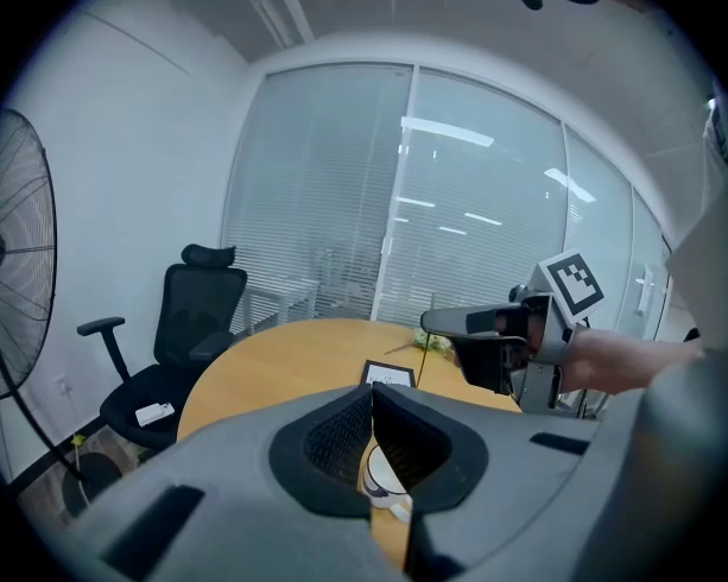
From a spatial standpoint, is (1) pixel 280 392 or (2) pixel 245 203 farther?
(2) pixel 245 203

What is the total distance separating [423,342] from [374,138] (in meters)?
1.031

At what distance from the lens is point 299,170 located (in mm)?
846

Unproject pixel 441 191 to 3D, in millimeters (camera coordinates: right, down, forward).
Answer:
(385, -499, 795)

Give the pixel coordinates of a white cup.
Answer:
(385, 479)

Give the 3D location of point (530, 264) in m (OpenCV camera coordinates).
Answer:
(0.936, -0.156, 0.794)

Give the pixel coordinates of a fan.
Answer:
(10, 253)

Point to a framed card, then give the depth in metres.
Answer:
[387, 373], 0.486 metres

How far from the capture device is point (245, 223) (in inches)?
36.51

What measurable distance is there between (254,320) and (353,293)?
2.214 feet

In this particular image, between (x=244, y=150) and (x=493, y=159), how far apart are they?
1.468m

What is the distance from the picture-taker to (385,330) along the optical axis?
2.626 ft

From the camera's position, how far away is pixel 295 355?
498 millimetres

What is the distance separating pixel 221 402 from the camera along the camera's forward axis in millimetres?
272

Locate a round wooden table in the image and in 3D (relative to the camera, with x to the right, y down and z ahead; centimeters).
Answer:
(277, 359), at (-24.6, 19.3, 46.0)

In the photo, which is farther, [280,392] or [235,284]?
[235,284]

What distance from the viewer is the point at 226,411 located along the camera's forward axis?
0.841ft

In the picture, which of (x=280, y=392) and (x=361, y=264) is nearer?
(x=280, y=392)

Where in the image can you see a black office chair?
(195,330)

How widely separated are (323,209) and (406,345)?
2.524ft

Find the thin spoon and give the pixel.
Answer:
[423,359]

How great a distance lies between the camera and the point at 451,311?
0.173 meters

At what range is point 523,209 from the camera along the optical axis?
0.749 metres
